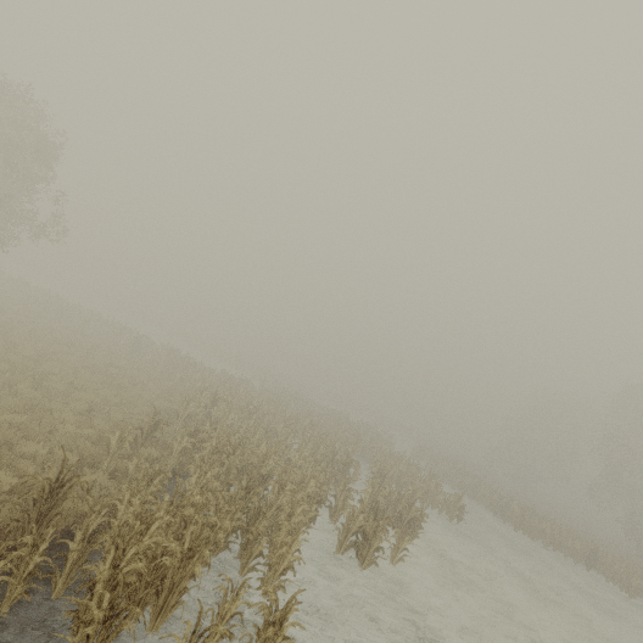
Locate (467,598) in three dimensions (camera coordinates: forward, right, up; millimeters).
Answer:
(12559, 5028, -9594)

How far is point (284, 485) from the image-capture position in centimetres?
1069

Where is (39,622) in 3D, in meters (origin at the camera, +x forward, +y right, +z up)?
(5.53, -4.07, -4.39)

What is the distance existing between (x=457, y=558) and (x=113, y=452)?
1451 centimetres

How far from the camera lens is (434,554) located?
15331 mm

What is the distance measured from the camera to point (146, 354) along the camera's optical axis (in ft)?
107

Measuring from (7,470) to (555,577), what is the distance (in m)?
24.4

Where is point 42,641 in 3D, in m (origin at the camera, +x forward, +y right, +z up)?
(5.28, -3.86, -4.46)

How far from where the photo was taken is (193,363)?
94.7 ft

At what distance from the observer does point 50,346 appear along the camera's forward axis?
21.4 m

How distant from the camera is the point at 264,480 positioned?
41.5ft

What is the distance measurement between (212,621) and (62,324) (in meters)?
28.3

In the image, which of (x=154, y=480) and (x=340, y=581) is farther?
(x=340, y=581)

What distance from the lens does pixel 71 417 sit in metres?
12.0

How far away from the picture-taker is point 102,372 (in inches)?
814

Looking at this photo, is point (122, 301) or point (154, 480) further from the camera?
point (122, 301)

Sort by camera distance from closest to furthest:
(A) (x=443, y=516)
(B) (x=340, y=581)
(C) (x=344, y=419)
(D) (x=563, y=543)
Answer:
1. (B) (x=340, y=581)
2. (A) (x=443, y=516)
3. (D) (x=563, y=543)
4. (C) (x=344, y=419)

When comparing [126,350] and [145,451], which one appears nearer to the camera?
[145,451]

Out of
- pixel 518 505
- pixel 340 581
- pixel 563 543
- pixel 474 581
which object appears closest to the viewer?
pixel 340 581
